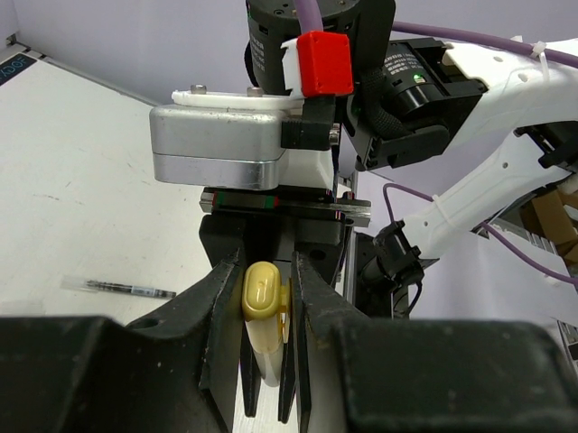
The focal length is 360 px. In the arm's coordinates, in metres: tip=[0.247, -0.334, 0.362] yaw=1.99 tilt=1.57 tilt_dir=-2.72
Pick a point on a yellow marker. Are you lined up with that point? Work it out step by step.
Yellow marker: at (265, 298)
Spot straight below the gripper: (171, 413)
Error right in the picture ~ -0.003 m
Error up in the picture ~ -0.023 m (measured in the arm's xy plane; from this camera angle, the point appears above the landing spot)
Picture right, in the arm's axes = (cos(yaw), sin(yaw)) = (cos(1.99), sin(1.99)) = (-0.407, 0.913)
Picture up, in the arm's axes = (-sin(yaw), cos(yaw)) = (-0.913, -0.407)
Move = error right * picture right + error up * picture up = -0.003 * (-0.407, 0.913) + (-0.023) * (-0.913, -0.407) = (0.022, 0.007) m
Target = tip + move = (0.247, -0.334) + (0.022, 0.007) = (0.269, -0.327) m
Distance to move = sqrt(0.022**2 + 0.007**2) = 0.023 m
Lined up (within 0.02 m)? 0.023 >= 0.02, so no
